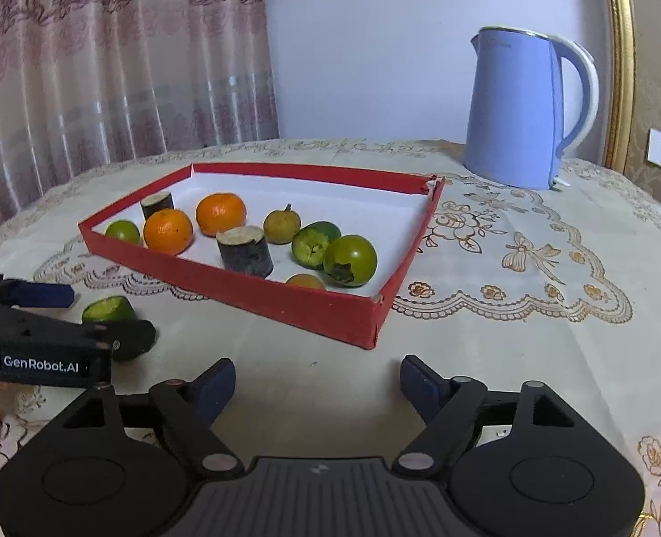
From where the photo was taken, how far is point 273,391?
155 millimetres

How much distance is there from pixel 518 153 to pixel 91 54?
3.505 feet

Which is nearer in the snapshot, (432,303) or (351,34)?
(432,303)

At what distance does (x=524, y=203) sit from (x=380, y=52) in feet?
2.885

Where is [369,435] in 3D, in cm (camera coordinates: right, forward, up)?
(1.8, 13.3, -7.2)

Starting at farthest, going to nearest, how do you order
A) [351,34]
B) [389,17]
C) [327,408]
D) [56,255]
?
1. [351,34]
2. [389,17]
3. [56,255]
4. [327,408]

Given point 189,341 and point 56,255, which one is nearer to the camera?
point 189,341

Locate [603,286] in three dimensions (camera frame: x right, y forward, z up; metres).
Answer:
(0.229, 0.212, -0.011)

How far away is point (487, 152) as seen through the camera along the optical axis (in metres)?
0.414

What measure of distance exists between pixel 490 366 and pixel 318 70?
48.16 inches

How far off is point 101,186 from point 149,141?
0.514 m

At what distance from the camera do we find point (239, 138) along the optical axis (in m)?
1.231

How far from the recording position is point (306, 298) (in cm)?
16.9

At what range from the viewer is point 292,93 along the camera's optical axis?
119.5 cm

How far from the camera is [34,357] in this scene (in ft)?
0.287

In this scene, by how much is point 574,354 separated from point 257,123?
137.3 centimetres

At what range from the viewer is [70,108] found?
2.236ft

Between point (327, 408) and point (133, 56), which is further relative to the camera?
point (133, 56)

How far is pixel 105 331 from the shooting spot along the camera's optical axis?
0.135 meters

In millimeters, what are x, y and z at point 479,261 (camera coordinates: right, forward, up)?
(117, 246, 6)

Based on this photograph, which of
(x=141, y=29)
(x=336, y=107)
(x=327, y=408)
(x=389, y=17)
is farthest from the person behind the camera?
(x=336, y=107)

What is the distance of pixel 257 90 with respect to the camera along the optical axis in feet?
3.987

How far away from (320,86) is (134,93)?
2.156ft
